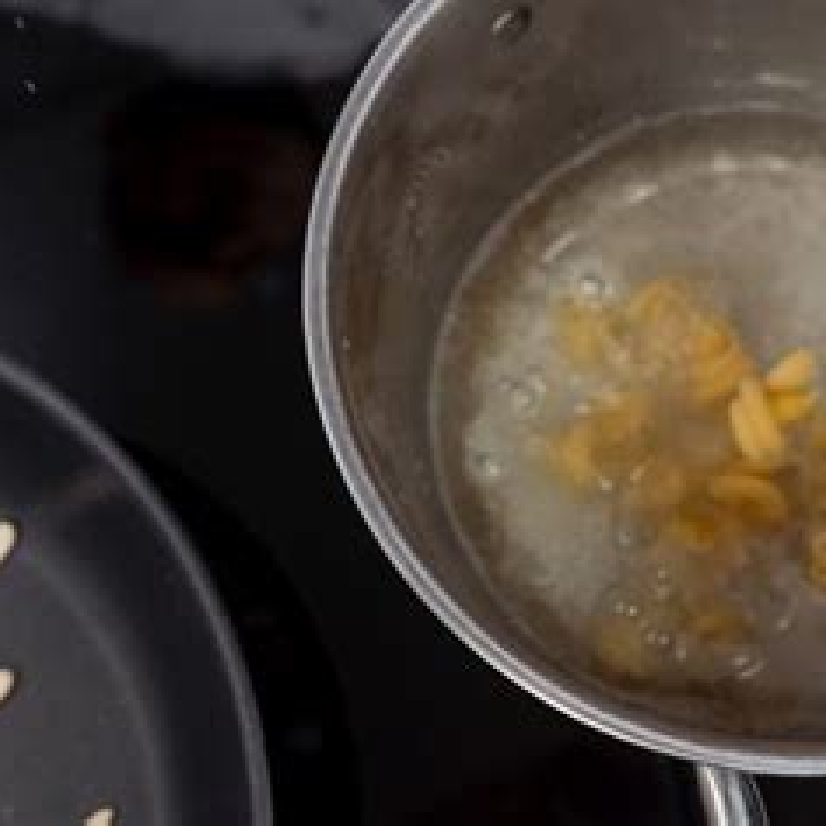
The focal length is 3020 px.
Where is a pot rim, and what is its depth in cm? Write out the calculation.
Position in the image: (421, 575)
Endpoints: (414, 1), (820, 771)
Size in the image = √((820 - 414)² + (771 - 1)²) = 870 px
Physical size ≈ 17.8 cm
Distance from the camera = focal length · physical size / size in the image = 3020 · 17.8 / 870 = 61.8 cm
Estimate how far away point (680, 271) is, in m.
0.77
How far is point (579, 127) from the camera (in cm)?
76.5
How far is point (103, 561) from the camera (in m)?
0.69
